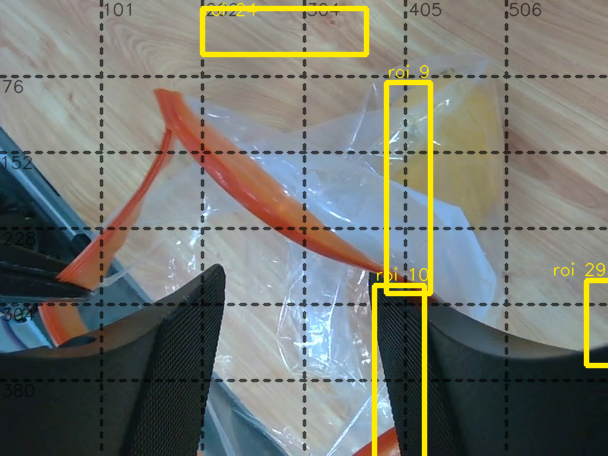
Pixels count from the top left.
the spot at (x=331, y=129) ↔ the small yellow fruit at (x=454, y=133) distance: 82 mm
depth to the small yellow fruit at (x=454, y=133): 190 mm
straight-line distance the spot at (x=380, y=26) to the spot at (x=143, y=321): 226 mm
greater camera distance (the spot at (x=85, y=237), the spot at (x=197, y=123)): The spot at (x=85, y=237)
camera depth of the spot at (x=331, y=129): 244 mm
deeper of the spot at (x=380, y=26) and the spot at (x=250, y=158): The spot at (x=380, y=26)
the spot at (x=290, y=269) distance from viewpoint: 268 mm
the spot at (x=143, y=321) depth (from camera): 88 mm
